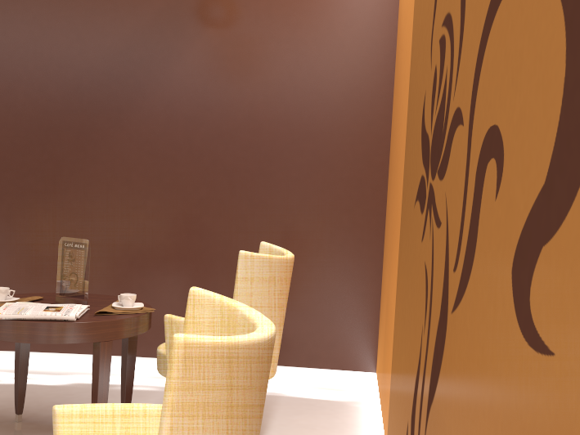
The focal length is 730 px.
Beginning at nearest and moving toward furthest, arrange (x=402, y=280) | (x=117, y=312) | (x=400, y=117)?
(x=402, y=280)
(x=117, y=312)
(x=400, y=117)

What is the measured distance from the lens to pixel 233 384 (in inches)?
60.1

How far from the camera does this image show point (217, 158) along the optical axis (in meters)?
5.02

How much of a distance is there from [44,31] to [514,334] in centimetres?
468

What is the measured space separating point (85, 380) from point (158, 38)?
235 cm

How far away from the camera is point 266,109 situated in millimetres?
4997

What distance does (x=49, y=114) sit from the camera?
5010 mm

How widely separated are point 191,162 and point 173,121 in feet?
1.02

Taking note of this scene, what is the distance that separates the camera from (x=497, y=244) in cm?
114

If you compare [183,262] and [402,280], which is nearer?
[402,280]

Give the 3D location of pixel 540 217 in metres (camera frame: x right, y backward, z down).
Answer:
(0.31, -0.90, 0.00)

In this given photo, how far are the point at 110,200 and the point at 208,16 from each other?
4.71 feet

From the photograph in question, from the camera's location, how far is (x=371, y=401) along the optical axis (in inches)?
183

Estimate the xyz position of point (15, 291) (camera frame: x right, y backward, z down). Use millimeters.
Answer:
(-1875, -5045, 506)

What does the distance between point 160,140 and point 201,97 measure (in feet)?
1.34

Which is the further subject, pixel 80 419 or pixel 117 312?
pixel 117 312

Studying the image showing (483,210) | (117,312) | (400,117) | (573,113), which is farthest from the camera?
(400,117)

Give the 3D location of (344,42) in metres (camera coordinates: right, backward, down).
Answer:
(0.38, -4.95, -1.20)

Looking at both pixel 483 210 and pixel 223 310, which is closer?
pixel 483 210

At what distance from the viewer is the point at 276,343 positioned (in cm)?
371

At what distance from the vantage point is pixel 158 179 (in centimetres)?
504

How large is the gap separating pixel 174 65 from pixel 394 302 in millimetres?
2463

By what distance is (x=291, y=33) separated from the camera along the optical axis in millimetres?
4971
